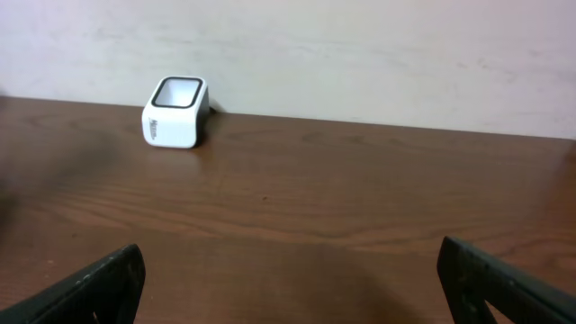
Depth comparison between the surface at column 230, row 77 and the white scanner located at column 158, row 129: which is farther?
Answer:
the surface at column 230, row 77
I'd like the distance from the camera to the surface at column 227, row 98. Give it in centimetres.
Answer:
59.8 centimetres
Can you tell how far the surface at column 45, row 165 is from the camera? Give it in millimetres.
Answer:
419 millimetres
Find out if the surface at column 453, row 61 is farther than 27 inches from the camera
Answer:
no
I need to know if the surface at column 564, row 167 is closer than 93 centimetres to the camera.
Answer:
yes
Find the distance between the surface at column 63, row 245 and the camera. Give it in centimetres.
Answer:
30.1 centimetres
